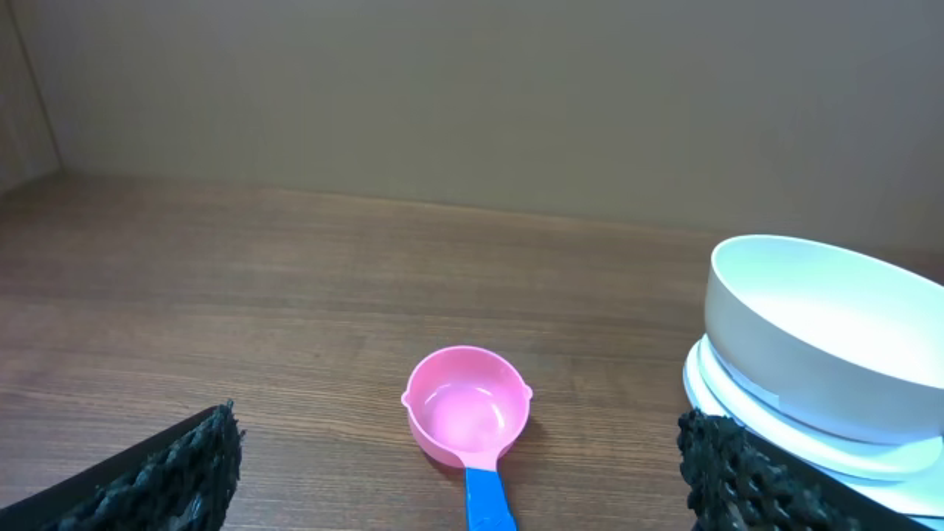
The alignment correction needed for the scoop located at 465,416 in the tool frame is 5 mm left and 150 mm down.
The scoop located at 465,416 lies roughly 222 mm from the fingertips.
